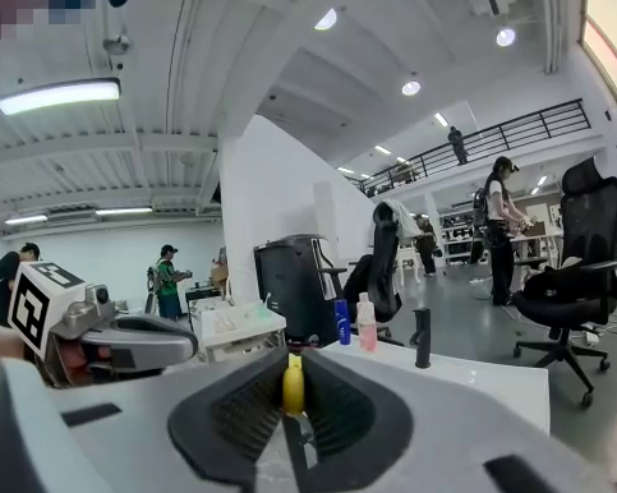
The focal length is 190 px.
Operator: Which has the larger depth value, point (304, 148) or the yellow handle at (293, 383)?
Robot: Between point (304, 148) and the yellow handle at (293, 383), the more distant from the lens is point (304, 148).
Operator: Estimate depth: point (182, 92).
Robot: In this image, the depth of point (182, 92) is roughly 4.7 ft.
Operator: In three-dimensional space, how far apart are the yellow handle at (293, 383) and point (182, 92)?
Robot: Straight-line distance, the yellow handle at (293, 383) to point (182, 92): 8.2 ft.
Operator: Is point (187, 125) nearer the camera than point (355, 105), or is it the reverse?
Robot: Of point (187, 125) and point (355, 105), the shallower in depth is point (187, 125).
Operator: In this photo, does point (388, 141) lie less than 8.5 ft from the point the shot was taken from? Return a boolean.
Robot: False
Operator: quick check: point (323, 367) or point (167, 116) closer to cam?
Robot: Of point (323, 367) and point (167, 116), the one in front from the camera's view is point (323, 367).
